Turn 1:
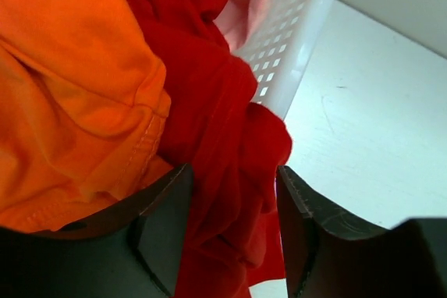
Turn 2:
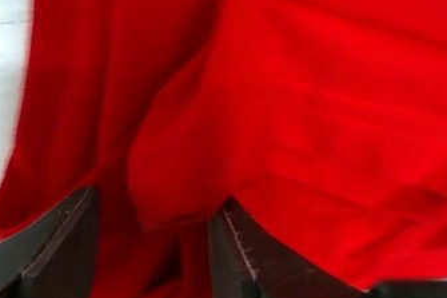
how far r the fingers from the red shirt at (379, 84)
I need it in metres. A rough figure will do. 0.07 m
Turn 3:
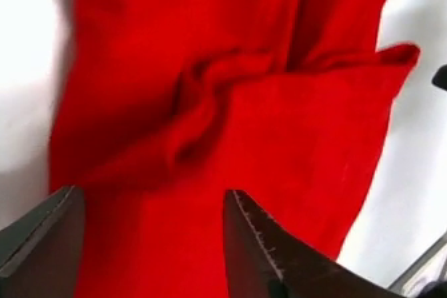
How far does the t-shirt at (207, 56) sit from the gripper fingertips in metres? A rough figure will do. 0.07 m
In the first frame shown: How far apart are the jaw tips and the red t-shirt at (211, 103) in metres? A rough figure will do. 0.04 m
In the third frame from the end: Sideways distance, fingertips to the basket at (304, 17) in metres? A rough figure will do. 0.04 m right
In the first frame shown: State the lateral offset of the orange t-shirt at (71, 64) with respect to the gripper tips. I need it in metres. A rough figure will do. 0.08 m left
